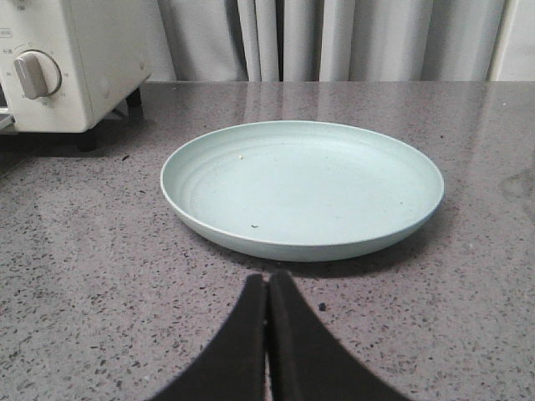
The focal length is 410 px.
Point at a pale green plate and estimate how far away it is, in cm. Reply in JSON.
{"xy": [299, 191], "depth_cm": 31.6}
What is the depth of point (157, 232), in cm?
27.4
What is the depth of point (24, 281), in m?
0.232
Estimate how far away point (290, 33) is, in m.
0.622
